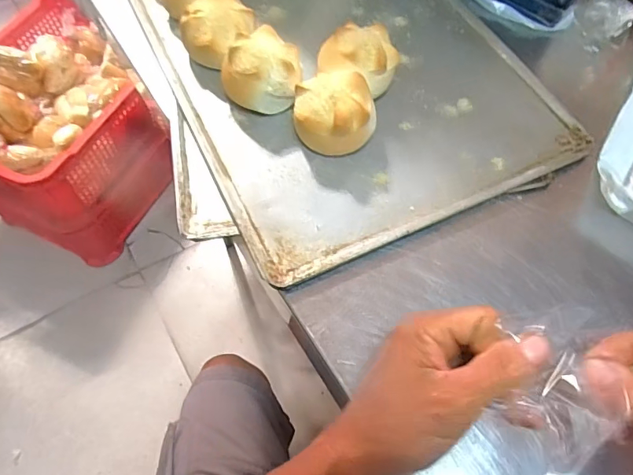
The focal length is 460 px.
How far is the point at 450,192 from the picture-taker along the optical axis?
1.314ft

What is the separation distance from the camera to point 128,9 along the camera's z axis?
0.494m

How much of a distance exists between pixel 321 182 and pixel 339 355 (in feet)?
0.490

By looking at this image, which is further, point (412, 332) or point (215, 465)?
point (215, 465)

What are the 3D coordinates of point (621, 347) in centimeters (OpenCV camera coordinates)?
(16.5, 5.9, 25.0)

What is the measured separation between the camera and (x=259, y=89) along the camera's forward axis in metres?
0.406

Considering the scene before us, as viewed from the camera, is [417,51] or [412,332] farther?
[417,51]

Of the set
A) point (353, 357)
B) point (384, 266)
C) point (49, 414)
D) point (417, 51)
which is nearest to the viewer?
point (353, 357)

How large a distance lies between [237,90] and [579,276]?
0.328 m

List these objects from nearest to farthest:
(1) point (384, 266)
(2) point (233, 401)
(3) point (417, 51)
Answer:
(1) point (384, 266) → (3) point (417, 51) → (2) point (233, 401)

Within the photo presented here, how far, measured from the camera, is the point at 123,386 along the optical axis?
101.2cm

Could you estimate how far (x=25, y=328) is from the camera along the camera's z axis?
106.4 cm

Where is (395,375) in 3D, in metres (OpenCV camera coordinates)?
(0.043, 0.076, 0.254)

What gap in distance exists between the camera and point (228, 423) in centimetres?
52.2

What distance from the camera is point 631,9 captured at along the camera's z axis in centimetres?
47.6

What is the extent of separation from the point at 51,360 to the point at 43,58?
2.139 ft

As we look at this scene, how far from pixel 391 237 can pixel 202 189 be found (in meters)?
0.165

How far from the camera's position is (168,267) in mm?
1137

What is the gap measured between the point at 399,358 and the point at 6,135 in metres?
0.952

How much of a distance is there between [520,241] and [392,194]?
0.374 ft

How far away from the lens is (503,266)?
0.376 m

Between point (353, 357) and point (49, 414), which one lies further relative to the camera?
point (49, 414)

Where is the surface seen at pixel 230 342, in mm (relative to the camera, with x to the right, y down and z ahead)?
(-200, 245, 1080)
